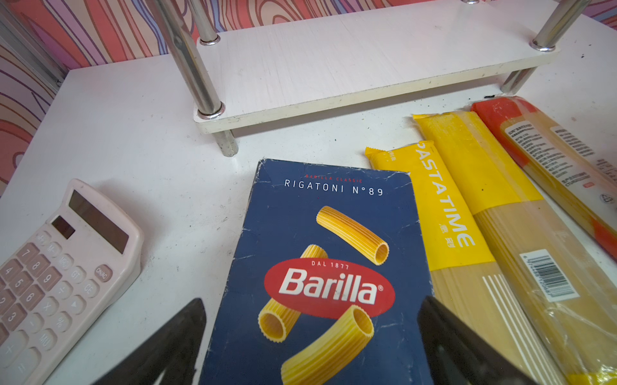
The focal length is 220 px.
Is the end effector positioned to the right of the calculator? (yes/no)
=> yes
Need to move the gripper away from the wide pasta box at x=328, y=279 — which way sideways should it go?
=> left
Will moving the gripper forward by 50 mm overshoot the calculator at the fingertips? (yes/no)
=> no
